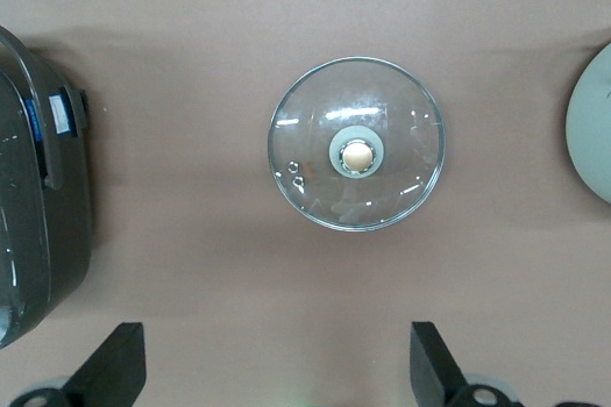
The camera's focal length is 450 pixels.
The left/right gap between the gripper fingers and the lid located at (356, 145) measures 0.069 meters to the right.
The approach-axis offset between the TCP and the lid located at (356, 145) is 0.390 meters.
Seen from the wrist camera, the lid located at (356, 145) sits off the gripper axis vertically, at 0.048 meters up.
